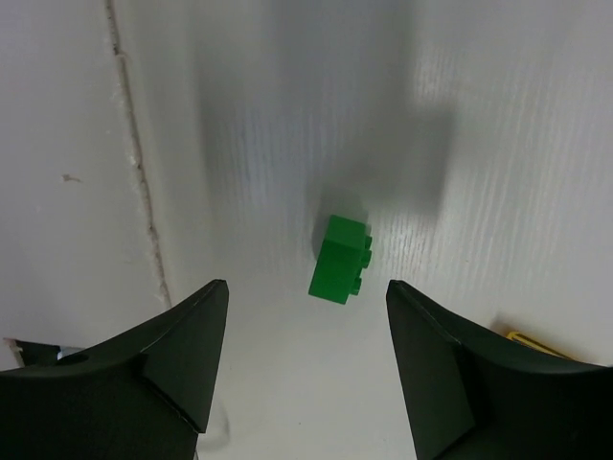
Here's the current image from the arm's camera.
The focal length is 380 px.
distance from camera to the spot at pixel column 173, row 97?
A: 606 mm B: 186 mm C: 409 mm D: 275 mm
B

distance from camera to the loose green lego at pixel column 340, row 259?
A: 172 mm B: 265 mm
A

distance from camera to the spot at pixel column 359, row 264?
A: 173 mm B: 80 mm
A

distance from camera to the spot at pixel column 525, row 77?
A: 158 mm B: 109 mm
A

